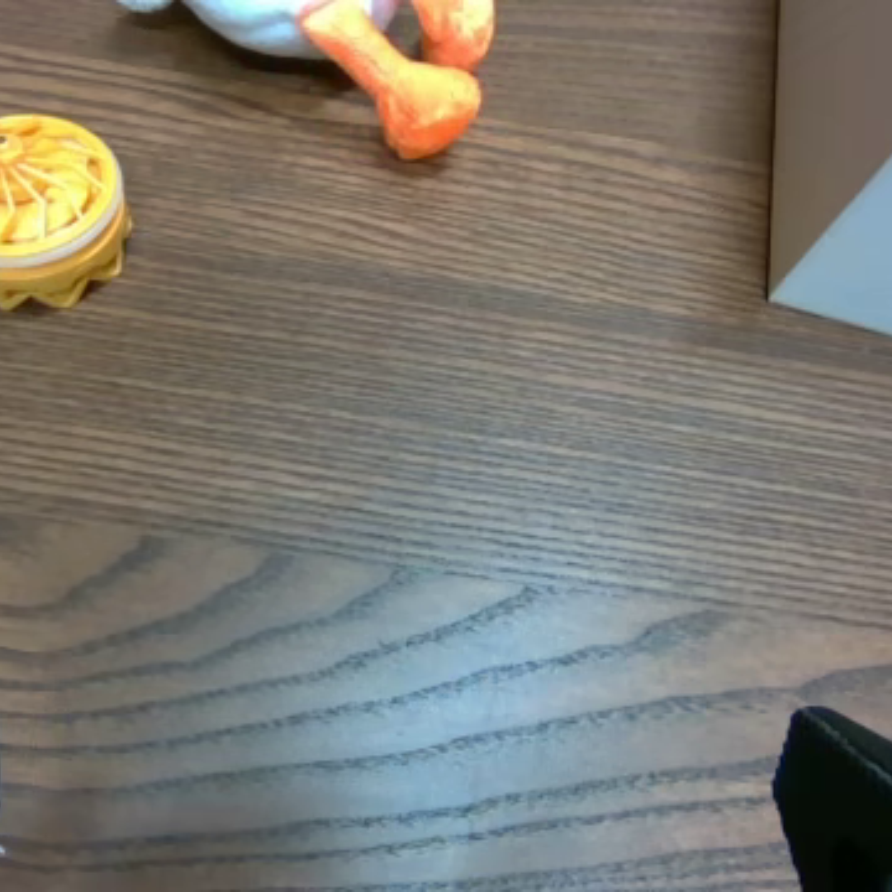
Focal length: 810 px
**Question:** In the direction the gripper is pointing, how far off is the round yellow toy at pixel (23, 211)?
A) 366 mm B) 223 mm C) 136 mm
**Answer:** C)

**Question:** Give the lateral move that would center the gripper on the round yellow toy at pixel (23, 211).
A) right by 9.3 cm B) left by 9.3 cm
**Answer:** B)

